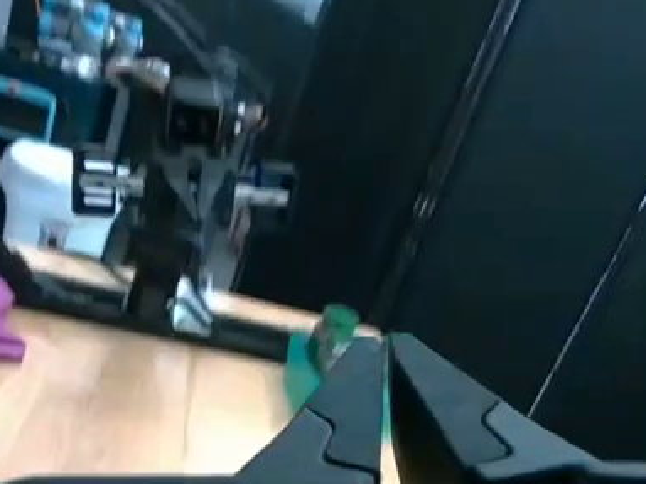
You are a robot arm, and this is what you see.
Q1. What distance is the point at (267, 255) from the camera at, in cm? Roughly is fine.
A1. That's 145 centimetres.

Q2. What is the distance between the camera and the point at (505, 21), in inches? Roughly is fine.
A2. Looks like 47 inches.

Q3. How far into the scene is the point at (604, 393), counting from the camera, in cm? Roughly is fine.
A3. Looks like 151 centimetres.

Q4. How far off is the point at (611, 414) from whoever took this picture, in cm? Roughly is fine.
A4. 155 centimetres.

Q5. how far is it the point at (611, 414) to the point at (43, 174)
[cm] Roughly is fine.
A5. I get 186 centimetres.

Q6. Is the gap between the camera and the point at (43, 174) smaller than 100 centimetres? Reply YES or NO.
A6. NO

